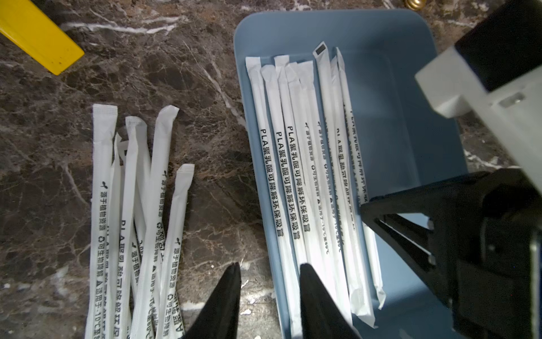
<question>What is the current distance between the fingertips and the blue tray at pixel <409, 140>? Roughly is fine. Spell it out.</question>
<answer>Twenty centimetres.</answer>
